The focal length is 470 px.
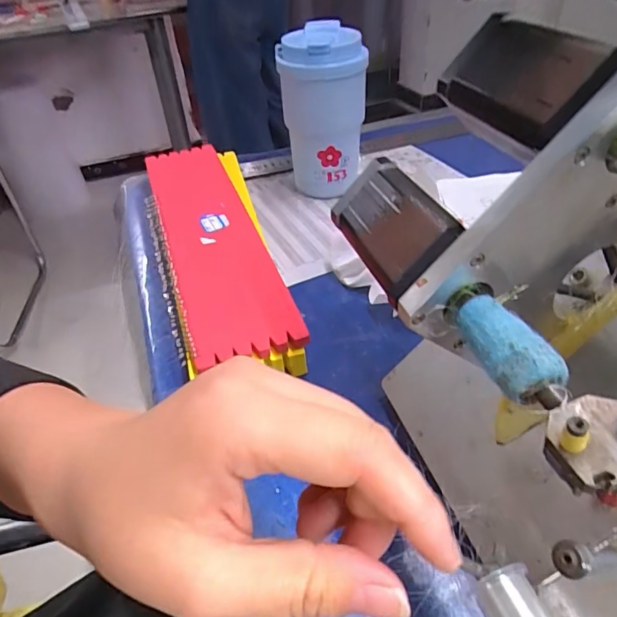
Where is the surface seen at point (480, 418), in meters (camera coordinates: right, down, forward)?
(0.095, 0.061, 0.262)

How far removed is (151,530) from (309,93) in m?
0.40

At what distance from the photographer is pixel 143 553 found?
0.13m

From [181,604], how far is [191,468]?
1.53 inches

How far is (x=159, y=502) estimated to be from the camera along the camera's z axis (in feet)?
0.44

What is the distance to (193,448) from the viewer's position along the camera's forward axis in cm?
13.0

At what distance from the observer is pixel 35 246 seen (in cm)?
155.4

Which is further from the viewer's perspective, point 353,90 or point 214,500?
point 353,90

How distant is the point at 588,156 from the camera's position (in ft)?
0.52

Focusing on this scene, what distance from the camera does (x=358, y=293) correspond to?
0.41m

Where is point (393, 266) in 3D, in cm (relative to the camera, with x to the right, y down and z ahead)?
(3.6, -1.8, 19.9)

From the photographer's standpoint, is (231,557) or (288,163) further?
(288,163)

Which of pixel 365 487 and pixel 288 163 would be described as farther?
pixel 288 163

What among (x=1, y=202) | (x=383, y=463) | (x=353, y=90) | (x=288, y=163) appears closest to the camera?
(x=383, y=463)

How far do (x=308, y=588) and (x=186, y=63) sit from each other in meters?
1.54

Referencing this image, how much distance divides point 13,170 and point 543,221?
186.5cm

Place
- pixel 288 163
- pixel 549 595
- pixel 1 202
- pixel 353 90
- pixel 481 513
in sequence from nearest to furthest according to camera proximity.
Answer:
1. pixel 549 595
2. pixel 481 513
3. pixel 353 90
4. pixel 288 163
5. pixel 1 202

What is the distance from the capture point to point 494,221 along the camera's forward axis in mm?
167

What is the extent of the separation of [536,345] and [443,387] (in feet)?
0.43

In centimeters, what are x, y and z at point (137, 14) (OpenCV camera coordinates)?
(-44.2, -75.9, 122.0)

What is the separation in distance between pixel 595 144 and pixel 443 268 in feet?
0.21

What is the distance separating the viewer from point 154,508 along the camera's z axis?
0.13 metres

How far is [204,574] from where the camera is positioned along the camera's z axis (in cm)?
13.0
